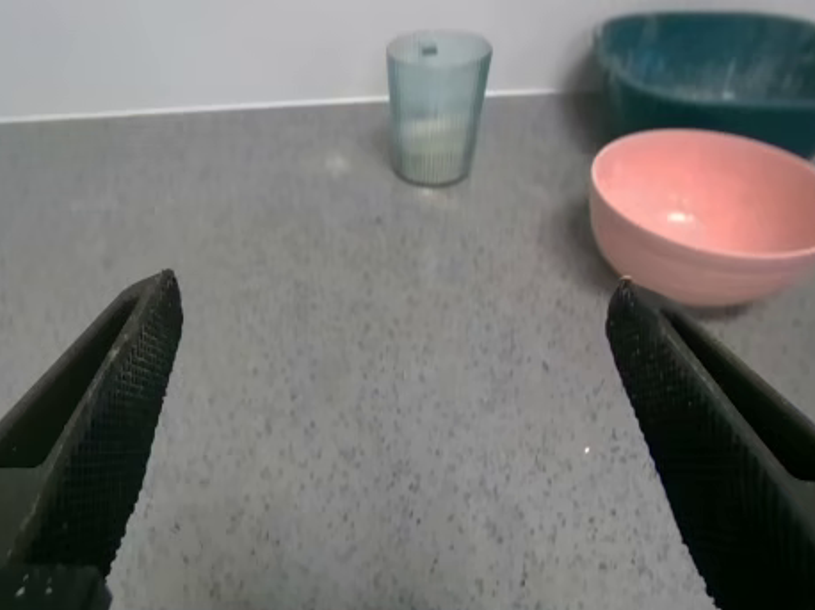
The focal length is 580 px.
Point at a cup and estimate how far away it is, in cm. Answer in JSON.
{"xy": [436, 107], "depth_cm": 45.3}
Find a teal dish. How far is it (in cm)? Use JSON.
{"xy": [737, 75], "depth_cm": 56.6}
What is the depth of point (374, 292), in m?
0.41
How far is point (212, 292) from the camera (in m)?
0.42
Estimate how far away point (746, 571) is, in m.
0.08
